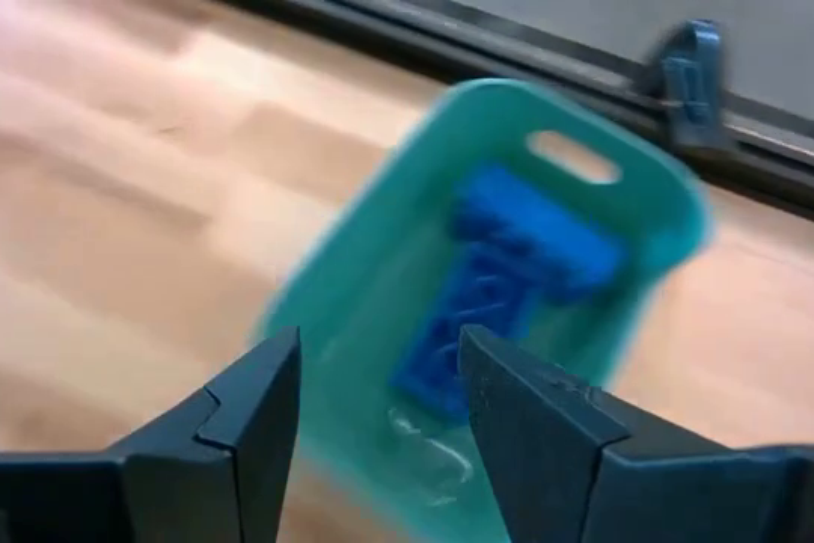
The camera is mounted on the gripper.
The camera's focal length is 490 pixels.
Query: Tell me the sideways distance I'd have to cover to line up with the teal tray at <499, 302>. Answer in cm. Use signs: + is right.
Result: +5
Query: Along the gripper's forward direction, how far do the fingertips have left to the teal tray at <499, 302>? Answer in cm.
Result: 8
